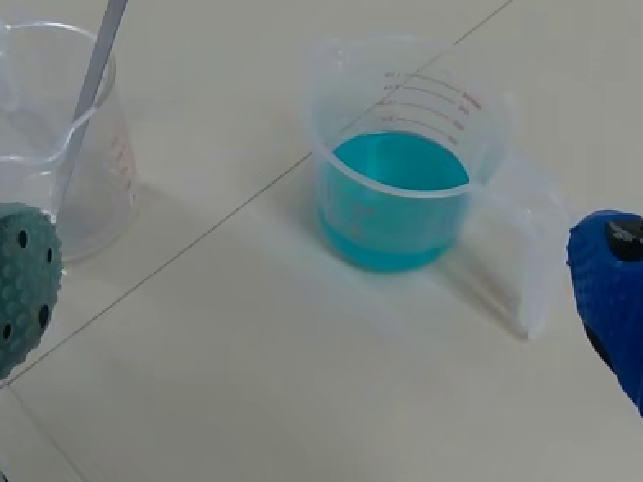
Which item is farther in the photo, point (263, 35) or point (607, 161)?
point (263, 35)

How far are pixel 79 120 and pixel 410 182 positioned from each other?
0.160 metres

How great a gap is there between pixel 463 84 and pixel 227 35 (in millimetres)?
198

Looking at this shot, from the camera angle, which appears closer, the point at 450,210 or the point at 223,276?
the point at 450,210

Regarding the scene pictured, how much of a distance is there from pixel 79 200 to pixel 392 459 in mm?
182

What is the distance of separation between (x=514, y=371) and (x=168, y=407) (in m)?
0.159

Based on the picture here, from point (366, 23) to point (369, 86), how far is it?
0.144 meters

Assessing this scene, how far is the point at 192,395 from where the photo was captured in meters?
0.296

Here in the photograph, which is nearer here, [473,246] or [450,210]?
[450,210]

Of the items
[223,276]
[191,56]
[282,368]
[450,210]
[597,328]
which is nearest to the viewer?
[597,328]

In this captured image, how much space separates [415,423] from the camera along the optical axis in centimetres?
28.6

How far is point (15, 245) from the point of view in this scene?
103 millimetres

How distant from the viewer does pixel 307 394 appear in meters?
0.295

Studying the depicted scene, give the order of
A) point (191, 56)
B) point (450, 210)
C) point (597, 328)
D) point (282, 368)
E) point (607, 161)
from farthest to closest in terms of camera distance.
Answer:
point (191, 56), point (607, 161), point (282, 368), point (450, 210), point (597, 328)

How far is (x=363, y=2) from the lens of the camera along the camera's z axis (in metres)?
0.451

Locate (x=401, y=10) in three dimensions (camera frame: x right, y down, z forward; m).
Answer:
(0.056, -0.163, 0.445)

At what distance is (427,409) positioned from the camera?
0.950 ft

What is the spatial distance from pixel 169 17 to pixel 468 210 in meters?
0.269

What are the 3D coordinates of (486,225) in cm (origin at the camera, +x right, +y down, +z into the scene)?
(8.9, -0.8, 34.2)

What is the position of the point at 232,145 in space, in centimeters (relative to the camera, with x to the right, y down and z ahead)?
(-5.2, -5.6, 37.9)

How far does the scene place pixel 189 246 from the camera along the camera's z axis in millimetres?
340

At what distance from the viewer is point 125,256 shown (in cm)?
33.7

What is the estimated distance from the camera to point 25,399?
0.975ft
